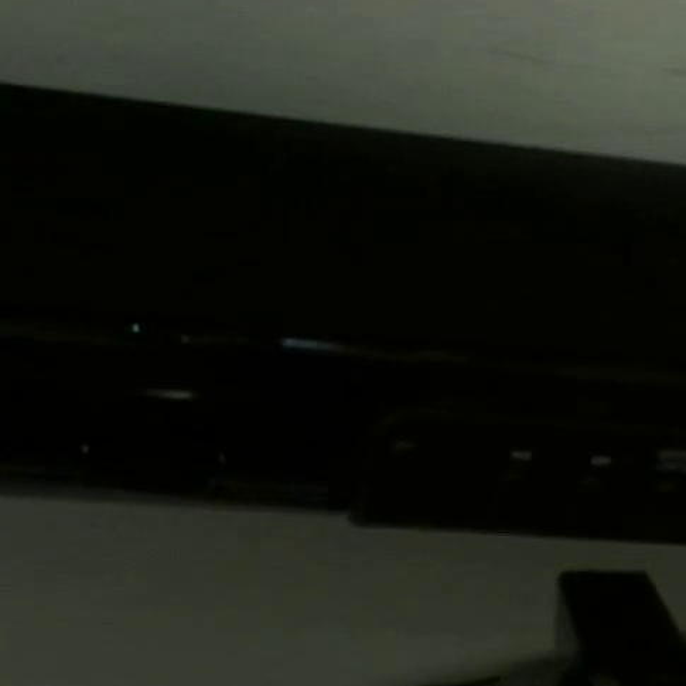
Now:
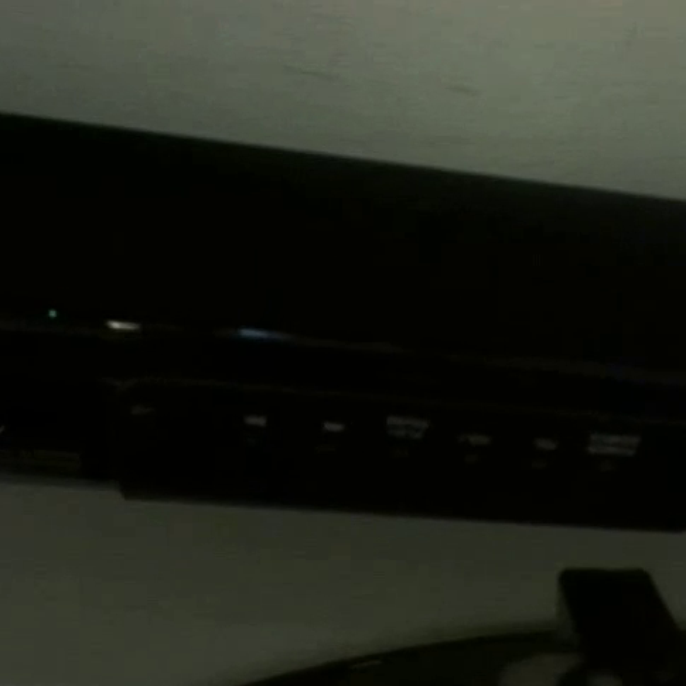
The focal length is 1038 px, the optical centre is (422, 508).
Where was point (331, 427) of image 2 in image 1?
[597, 461]
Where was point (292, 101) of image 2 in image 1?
[499, 89]
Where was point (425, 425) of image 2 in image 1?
out of view
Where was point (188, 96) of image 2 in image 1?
[392, 86]
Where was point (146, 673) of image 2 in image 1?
[322, 682]
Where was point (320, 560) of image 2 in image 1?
[503, 569]
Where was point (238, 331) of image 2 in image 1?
[505, 360]
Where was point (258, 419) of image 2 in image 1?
[521, 453]
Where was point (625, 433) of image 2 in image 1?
out of view
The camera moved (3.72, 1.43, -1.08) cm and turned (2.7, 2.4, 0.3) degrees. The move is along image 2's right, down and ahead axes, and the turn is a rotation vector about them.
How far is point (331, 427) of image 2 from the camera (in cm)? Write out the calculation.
Same point in image 1: (597, 461)
Lens distortion: small
Without the rotation = (597, 461) rotated by (-2.7, -2.4, -0.3) degrees = (552, 509)
Parallax in x = 552 - 331 = 221 px
Pixels from centre = 552 - 422 = 130 px
Depth = (focal length × move right - pixels from centre × move ahead) / parallax = (1038 × 3.72 - 130 × (-1.08)) / 221 = (3861.36 - (-140.4)) / 221 = 4001.76 / 221 = 18.1 cm
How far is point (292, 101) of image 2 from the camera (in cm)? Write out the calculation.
Same point in image 1: (499, 89)
Lens distortion: small
Without the rotation = (499, 89) rotated by (-2.7, -2.4, -0.3) degrees = (452, 145)
Parallax in x = 452 - 292 = 160 px
Pixels from centre = 452 - 422 = 30 px
Depth = (focal length × move right - pixels from centre × move ahead) / parallax = (1038 × 3.72 - 30 × (-1.08)) / 160 = (3861.36 - (-32.4)) / 160 = 3893.76 / 160 = 24.3 cm
